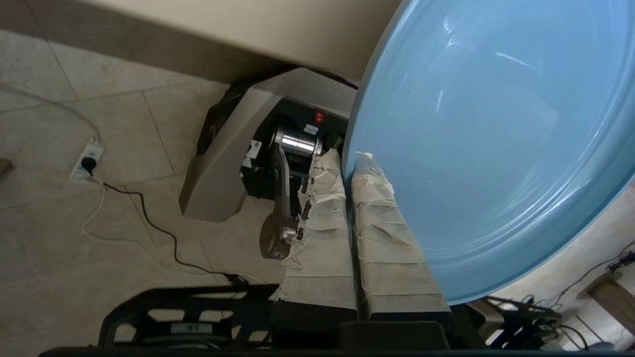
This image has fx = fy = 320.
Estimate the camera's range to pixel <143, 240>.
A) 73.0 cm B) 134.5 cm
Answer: B
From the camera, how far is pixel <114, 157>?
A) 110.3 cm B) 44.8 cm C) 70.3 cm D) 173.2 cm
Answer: A
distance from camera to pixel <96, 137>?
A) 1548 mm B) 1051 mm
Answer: B
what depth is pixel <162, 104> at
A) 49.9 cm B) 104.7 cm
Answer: B
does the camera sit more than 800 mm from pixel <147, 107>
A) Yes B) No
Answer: A
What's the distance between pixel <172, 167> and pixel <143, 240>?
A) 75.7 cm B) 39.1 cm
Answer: B
